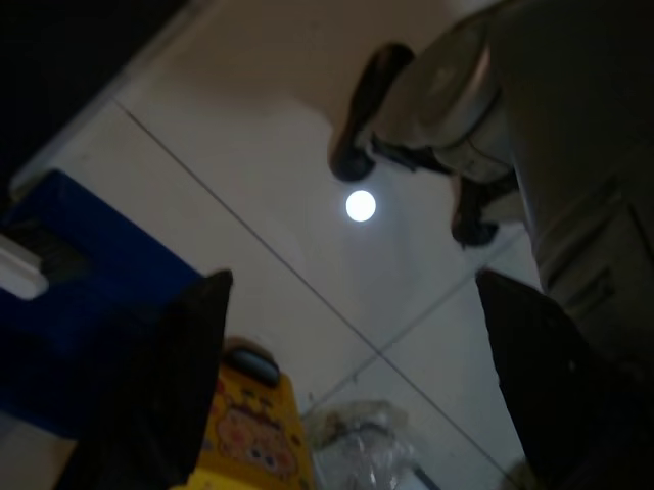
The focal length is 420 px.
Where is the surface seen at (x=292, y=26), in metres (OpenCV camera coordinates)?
(-0.047, -0.269, 0.512)

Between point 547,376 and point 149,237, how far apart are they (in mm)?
570

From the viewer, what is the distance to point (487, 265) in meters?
0.672

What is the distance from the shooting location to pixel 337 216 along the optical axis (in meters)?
0.609

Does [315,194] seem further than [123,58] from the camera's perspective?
Yes

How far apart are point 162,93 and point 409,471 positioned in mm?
761

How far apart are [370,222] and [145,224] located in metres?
0.315

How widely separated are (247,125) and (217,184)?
9.0 cm

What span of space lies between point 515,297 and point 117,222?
56.2 centimetres

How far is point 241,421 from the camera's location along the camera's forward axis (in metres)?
0.542

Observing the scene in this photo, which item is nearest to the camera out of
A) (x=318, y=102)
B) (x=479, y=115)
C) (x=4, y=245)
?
(x=479, y=115)

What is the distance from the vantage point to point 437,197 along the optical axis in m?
0.619

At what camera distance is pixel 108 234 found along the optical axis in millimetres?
547

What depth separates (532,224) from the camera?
0.510ft

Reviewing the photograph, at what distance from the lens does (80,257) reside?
20.78 inches

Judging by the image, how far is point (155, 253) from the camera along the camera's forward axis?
573mm

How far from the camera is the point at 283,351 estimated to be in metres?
0.662

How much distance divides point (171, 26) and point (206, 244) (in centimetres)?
27.9

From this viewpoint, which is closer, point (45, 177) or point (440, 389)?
point (45, 177)

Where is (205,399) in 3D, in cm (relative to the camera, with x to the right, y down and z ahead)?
(-2.7, 3.3, 8.9)

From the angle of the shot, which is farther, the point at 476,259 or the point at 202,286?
the point at 476,259

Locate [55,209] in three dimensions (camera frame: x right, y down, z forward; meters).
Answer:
(-0.345, -0.043, 0.519)

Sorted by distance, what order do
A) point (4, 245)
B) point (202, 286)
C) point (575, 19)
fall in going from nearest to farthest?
point (202, 286) < point (575, 19) < point (4, 245)
